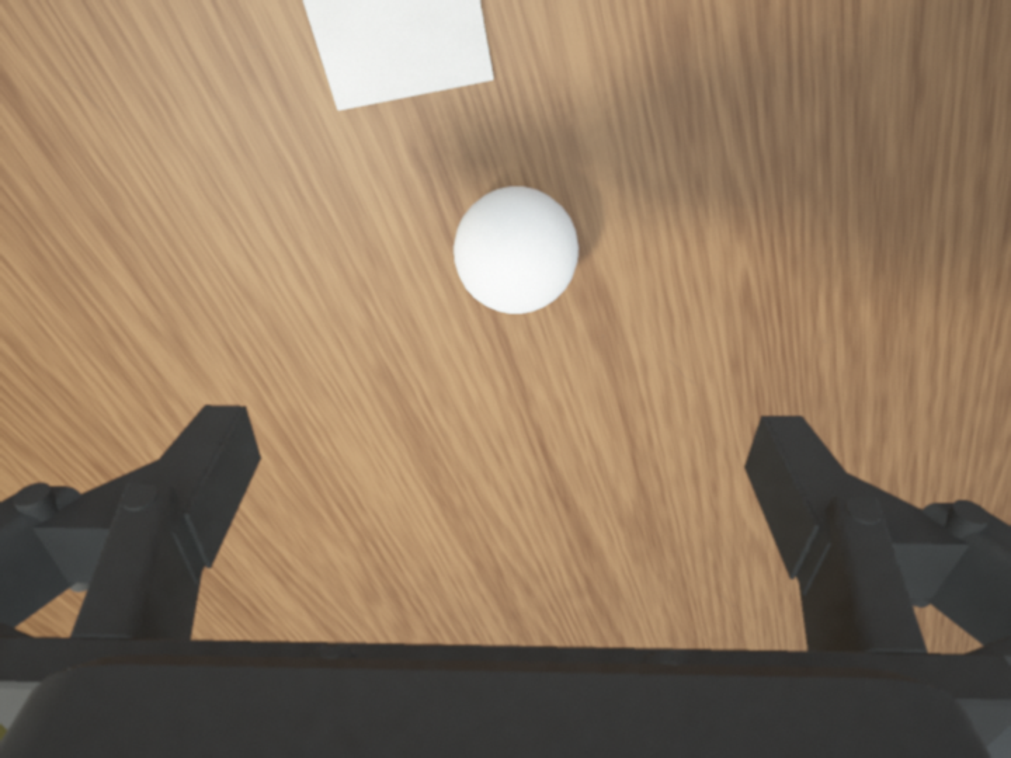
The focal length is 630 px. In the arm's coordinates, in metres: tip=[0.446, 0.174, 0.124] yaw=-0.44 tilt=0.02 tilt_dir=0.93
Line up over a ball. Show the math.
Ball: at (516, 250)
Going straight down, the gripper lands at: (505, 240)
Offset right in the image ≈ 0.002 m
Offset up in the image ≈ -0.002 m
Image right, in the arm's axes = (cos(yaw), sin(yaw)) = (cos(-0.44), sin(-0.44)) = (0.905, -0.426)
Image up, in the arm's axes = (-sin(yaw), cos(yaw)) = (0.426, 0.905)
Move = offset right * image right + offset up * image up = 0.002 * (0.905, -0.426) + (-0.002) * (0.426, 0.905) = (0.001, -0.003) m
New position = tip + move = (0.446, 0.174) + (0.001, -0.003) = (0.447, 0.171) m
Length of the move = sqrt(0.001^2 + (-0.003)^2) = 0.003 m
Already lined up (within 0.02 m)? 0.003 < 0.02, so yes
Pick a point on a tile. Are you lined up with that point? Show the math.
Tile: at (399, 47)
Going straight down, the gripper lands at: (505, 240)
Offset right in the image ≈ -0.033 m
Offset up in the image ≈ 0.045 m
Image right, in the arm's axes = (cos(yaw), sin(yaw)) = (cos(-0.44), sin(-0.44)) = (0.905, -0.426)
Image up, in the arm's axes = (-sin(yaw), cos(yaw)) = (0.426, 0.905)
Move = offset right * image right + offset up * image up = -0.033 * (0.905, -0.426) + 0.045 * (0.426, 0.905) = (-0.011, 0.055) m
New position = tip + move = (0.446, 0.174) + (-0.011, 0.055) = (0.435, 0.229) m
Length of the move = sqrt((-0.011)^2 + 0.055^2) = 0.056 m
Lined up (within 0.02 m)? 0.056 >= 0.02, so no
